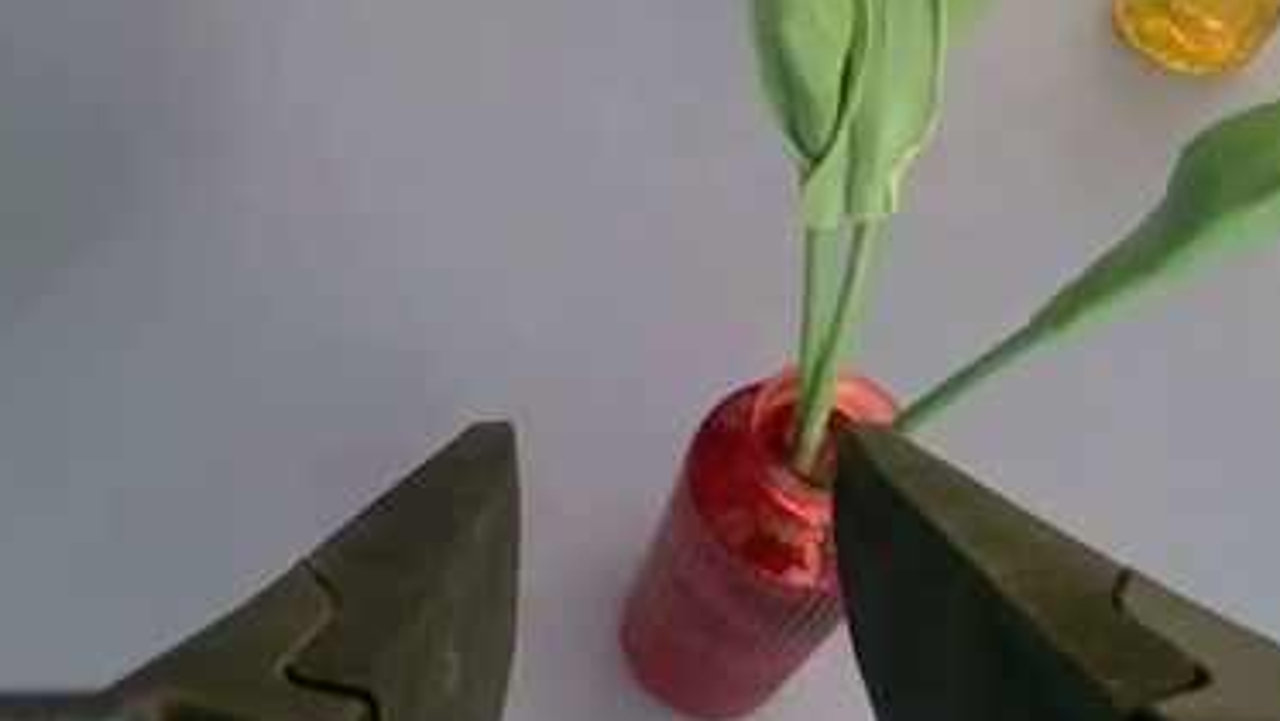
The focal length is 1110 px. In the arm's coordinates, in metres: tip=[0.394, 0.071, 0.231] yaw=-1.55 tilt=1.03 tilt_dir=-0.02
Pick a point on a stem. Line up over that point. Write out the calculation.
Stem: pixel (818, 386)
Spot straight below the gripper: below the image
Offset right in the image ≈ 0.042 m
Offset up in the image ≈ 0.065 m
Image right, in the arm's axes = (cos(yaw), sin(yaw)) = (cos(-1.55), sin(-1.55)) = (0.021, -1.000)
Image up, in the arm's axes = (-sin(yaw), cos(yaw)) = (1.000, 0.021)
Move = offset right · image right + offset up · image up = 0.042 · (0.021, -1.000) + 0.065 · (1.000, 0.021) = (0.066, -0.041) m
New position = tip + move = (0.394, 0.071) + (0.066, -0.041) = (0.460, 0.030) m
Distance to move = √(0.066² + (-0.041)²) = 0.078 m
Lined up already (within 0.02 m)? 0.078 ≥ 0.02, so no
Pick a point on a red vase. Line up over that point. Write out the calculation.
Red vase: pixel (736, 609)
Spot straight below the gripper: below the image
Offset right in the image ≈ 0.035 m
Offset up in the image ≈ 0.043 m
Image right, in the arm's axes = (cos(yaw), sin(yaw)) = (cos(-1.55), sin(-1.55)) = (0.021, -1.000)
Image up, in the arm's axes = (-sin(yaw), cos(yaw)) = (1.000, 0.021)
Move = offset right · image right + offset up · image up = 0.035 · (0.021, -1.000) + 0.043 · (1.000, 0.021) = (0.044, -0.034) m
New position = tip + move = (0.394, 0.071) + (0.044, -0.034) = (0.438, 0.037) m
Distance to move = √(0.044² + (-0.034)²) = 0.056 m
Lined up already (within 0.02 m)? 0.056 ≥ 0.02, so no
